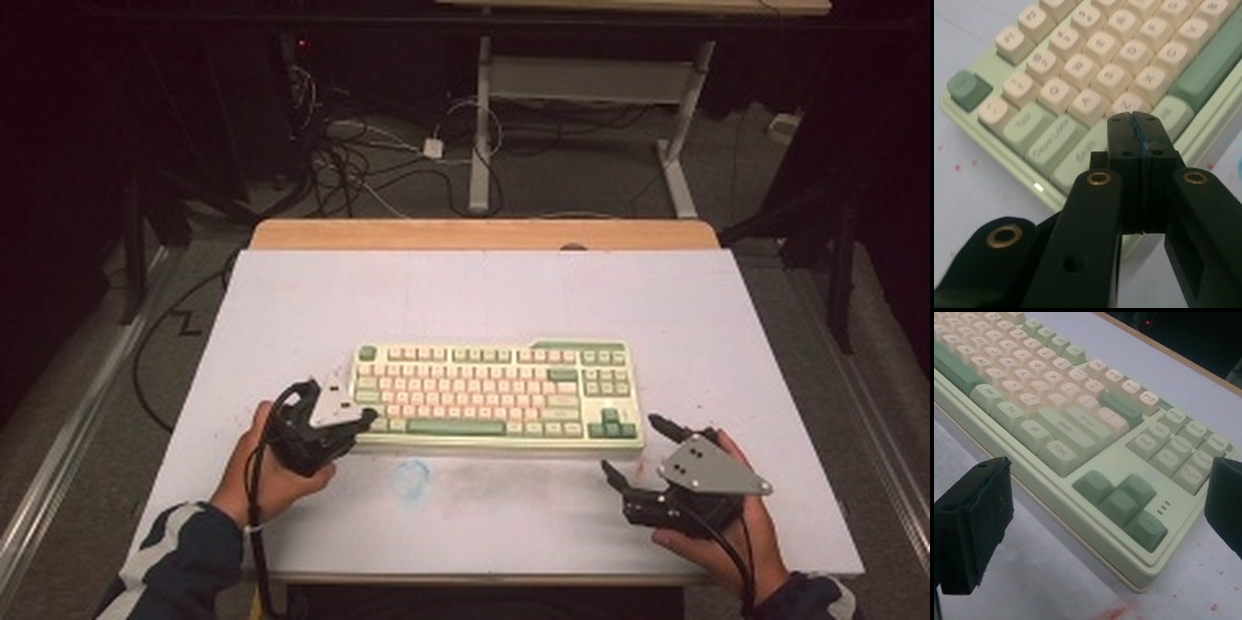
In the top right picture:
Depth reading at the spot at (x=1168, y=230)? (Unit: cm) approx. 8.5 cm
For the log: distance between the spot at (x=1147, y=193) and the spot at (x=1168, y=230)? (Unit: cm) approx. 1.3 cm
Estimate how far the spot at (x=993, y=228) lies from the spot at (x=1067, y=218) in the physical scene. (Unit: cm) approx. 1.7 cm
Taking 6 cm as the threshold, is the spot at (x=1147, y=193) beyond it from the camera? yep
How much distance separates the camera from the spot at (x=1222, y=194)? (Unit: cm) approx. 6.9 cm
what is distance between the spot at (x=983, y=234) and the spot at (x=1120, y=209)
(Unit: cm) approx. 3.1 cm
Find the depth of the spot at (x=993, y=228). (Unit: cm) approx. 6.5 cm
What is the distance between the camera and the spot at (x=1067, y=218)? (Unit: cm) approx. 6.3 cm
